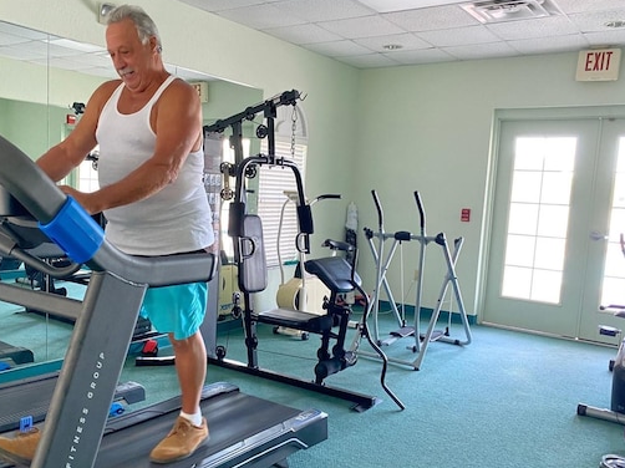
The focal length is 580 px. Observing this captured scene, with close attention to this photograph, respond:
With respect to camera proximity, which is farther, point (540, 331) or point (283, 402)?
point (540, 331)

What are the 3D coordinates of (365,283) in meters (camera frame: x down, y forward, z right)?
(0.56, 6.59, 0.59)

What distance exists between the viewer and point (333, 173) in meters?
6.24

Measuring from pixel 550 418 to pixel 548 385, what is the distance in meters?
0.69

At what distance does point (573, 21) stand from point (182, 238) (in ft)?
12.4

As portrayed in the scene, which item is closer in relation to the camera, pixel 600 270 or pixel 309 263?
pixel 309 263

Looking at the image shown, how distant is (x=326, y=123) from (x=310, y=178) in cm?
64

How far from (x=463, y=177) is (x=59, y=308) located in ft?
16.9

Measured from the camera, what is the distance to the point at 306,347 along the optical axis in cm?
481

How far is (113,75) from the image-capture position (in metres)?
3.98

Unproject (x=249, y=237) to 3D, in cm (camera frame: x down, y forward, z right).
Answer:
(2, 364, -40)

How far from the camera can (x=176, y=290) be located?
2.00 meters

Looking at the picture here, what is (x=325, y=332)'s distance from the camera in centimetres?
360

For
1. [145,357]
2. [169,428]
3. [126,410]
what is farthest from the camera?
[145,357]

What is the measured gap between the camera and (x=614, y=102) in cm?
525

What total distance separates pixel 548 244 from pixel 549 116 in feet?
3.98

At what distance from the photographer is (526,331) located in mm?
5741

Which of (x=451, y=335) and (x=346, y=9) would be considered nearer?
(x=346, y=9)

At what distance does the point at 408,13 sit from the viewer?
14.4 ft

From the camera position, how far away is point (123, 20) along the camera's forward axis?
184cm

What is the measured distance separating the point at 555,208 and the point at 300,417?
3.93m

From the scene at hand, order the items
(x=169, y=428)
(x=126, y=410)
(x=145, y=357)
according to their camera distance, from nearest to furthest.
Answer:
(x=169, y=428) → (x=126, y=410) → (x=145, y=357)

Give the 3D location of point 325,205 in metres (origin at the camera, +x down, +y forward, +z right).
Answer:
(-0.29, 6.13, 0.13)
